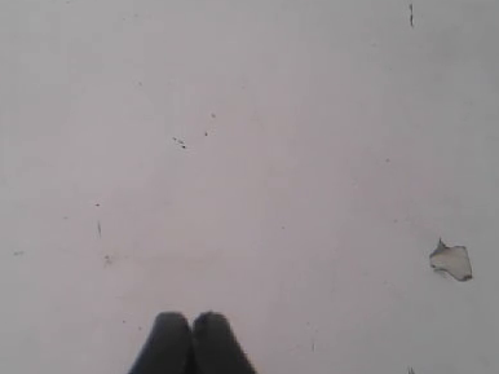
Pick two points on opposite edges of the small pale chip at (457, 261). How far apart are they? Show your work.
True span: about 1.8 cm
Endpoints: (435, 251), (471, 267)
Apparent span = sqrt((471 - 435)^2 + (267 - 251)^2) = 39 px
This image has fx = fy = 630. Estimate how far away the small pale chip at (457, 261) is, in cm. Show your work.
Depth = focal length * true span / apparent span = 630 * 1.8 / 39 = 29.1 cm
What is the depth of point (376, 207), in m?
0.321
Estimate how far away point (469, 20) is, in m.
0.464
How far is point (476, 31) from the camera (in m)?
0.455
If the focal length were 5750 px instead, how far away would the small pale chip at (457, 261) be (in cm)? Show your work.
Depth = focal length * true span / apparent span = 5750 * 1.8 / 39 = 265.4 cm
